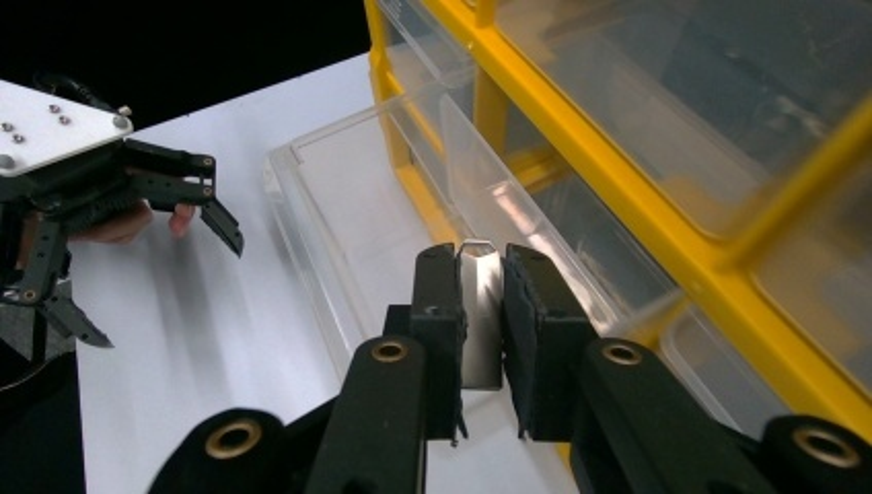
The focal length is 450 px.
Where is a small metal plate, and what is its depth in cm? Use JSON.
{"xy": [478, 318], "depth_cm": 9.2}
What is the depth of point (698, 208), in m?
0.12
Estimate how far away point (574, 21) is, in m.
0.14
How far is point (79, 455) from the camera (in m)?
0.35
